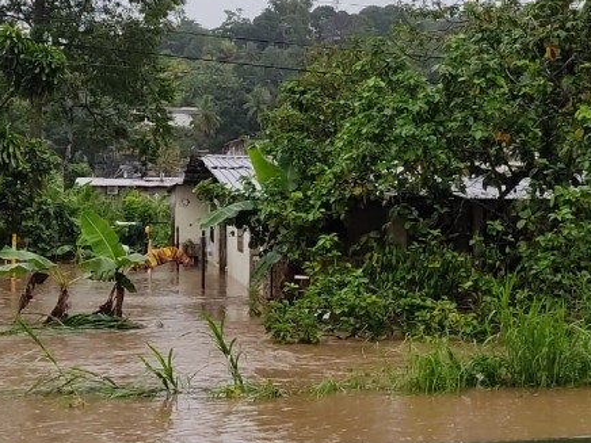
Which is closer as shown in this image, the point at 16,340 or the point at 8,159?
the point at 16,340

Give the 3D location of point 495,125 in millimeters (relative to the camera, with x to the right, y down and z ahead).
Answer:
(3134, -1509, 15254)

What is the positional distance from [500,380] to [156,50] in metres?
27.7

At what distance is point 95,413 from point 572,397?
508cm

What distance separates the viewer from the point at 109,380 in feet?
36.1

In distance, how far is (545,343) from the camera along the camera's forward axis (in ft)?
35.7

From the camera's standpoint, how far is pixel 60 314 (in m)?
16.4

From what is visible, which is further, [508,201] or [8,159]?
[8,159]

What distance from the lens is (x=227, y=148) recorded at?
53.2m

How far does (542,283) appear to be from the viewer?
1456cm

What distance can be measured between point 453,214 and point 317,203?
9.22ft

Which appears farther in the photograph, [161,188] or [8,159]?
[161,188]

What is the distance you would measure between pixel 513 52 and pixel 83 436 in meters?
9.70

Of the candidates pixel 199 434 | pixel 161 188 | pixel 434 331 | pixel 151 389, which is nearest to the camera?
pixel 199 434

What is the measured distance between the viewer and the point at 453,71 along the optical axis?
605 inches

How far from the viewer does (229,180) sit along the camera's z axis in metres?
22.3

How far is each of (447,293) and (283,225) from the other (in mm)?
3062

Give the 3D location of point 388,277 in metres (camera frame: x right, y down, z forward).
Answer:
(1.47, 0.88, 15.45)

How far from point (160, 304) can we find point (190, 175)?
367 inches

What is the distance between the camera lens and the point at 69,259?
31.5m

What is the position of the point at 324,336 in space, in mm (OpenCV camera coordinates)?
(453, 1787, 15221)

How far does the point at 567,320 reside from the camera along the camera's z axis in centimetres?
1284

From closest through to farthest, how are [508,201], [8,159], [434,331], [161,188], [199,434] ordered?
[199,434] → [434,331] → [508,201] → [8,159] → [161,188]
